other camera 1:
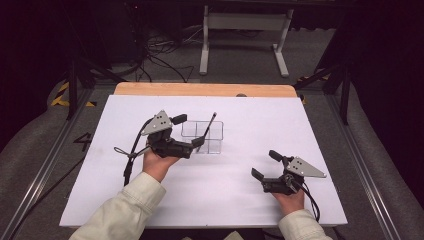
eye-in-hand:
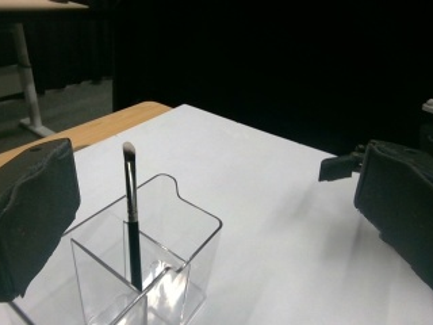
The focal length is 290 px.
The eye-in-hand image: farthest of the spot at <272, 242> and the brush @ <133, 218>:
the spot at <272, 242>
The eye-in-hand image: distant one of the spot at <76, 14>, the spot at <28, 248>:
the spot at <76, 14>
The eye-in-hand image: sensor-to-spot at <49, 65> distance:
199.3 cm
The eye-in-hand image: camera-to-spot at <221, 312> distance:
24.8 cm
